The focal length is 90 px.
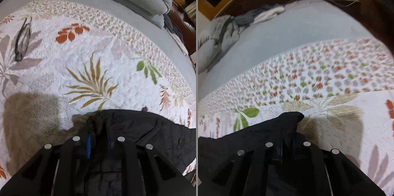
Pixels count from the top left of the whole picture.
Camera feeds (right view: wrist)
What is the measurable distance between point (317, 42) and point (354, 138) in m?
0.267

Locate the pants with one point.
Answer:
(245,145)

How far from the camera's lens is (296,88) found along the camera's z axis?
205 mm

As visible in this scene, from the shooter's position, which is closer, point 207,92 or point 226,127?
point 226,127

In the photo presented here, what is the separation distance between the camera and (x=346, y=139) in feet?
0.425

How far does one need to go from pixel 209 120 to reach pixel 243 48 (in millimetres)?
518

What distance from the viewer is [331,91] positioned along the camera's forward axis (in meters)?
0.173

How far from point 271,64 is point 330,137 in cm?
25.9

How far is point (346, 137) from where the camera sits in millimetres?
131

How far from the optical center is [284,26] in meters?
0.382

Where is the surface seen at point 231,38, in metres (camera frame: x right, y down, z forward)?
(-0.610, -0.603, 0.600)

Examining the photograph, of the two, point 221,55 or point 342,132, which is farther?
point 221,55

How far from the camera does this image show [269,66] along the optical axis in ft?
0.902

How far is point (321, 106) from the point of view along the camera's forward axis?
16.9cm

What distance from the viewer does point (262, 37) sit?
0.419m

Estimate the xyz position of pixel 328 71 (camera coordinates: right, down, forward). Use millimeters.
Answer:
(72, -59, 191)

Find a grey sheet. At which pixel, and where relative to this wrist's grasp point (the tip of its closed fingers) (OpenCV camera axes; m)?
[302, 33], offset (0.044, -0.292, 0.168)

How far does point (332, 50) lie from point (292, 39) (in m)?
0.171

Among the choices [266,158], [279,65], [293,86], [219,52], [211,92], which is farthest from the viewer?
[219,52]
